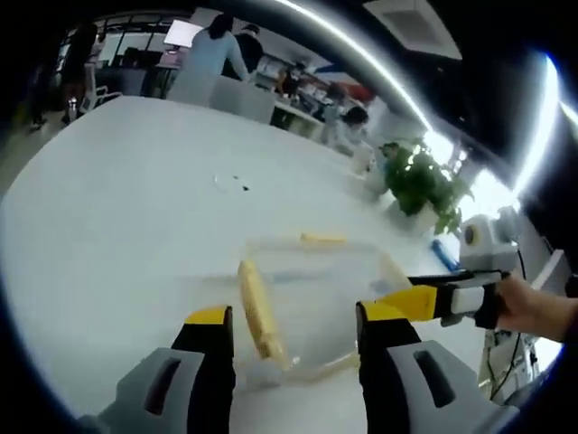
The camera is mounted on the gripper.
Compute the depth of the surface at (281,63) in camera coordinates.
Answer: 3.48 m
The container located at (312,302) and the surface at (150,197): distance?
Answer: 0.24 m
Looking at this photo, would you say the container located at (312,302) is nearer to the camera than the surface at (391,119)? Answer yes or no.
Answer: Yes
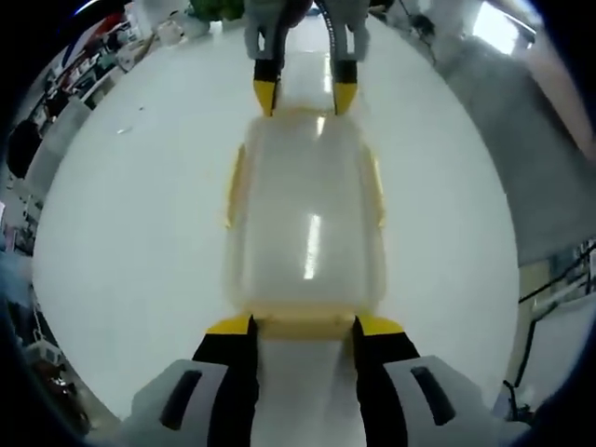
Compute the depth of the surface at (308,386) in camera coordinates.
Answer: 0.10 m
The surface at (306,304) and the yellow end latch located at (302,329): distance?
Answer: 0.02 m
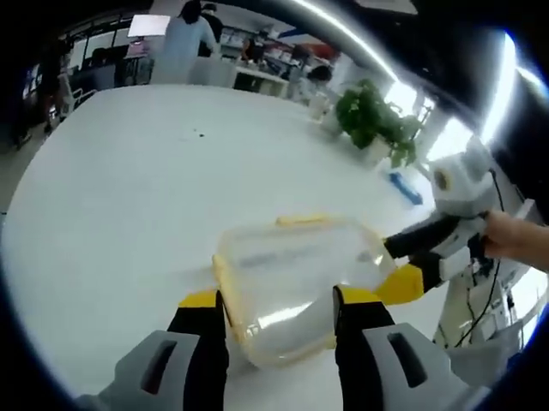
Compute the depth of the table located at (129,196) in camera coordinates.
Answer: 0.18 m
The table located at (129,196) and the surface at (208,234): distance?
Answer: 0.13 m
